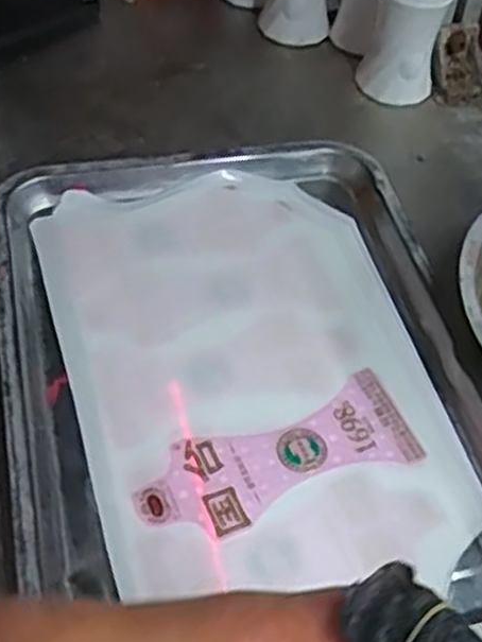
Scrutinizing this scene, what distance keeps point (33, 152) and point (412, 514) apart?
355mm

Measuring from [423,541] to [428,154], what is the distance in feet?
1.034

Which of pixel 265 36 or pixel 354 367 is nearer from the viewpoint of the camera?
pixel 354 367

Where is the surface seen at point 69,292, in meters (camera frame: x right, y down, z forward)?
(-0.102, -0.017, 0.496)

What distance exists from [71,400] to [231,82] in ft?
1.019

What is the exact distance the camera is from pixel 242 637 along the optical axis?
21.2cm

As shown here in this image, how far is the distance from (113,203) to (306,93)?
0.631ft

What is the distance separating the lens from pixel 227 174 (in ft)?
1.819

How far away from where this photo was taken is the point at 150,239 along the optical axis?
524mm

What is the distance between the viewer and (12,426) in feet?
1.361

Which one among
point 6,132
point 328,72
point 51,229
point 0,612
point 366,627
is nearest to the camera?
point 366,627

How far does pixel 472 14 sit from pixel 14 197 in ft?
1.258

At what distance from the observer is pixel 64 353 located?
0.466m

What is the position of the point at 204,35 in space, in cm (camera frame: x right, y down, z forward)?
(-3.0, -23.5, 68.0)

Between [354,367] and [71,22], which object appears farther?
[71,22]

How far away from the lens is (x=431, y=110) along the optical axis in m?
0.639

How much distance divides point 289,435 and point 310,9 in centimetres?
38.6

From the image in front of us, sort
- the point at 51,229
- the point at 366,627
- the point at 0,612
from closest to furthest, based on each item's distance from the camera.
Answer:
the point at 366,627 → the point at 0,612 → the point at 51,229

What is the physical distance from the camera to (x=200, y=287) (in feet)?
1.647

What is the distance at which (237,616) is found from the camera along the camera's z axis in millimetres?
216

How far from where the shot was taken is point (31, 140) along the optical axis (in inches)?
22.99

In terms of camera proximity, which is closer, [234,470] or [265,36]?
[234,470]

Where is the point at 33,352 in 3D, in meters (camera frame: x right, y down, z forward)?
(-0.113, 0.017, 0.452)
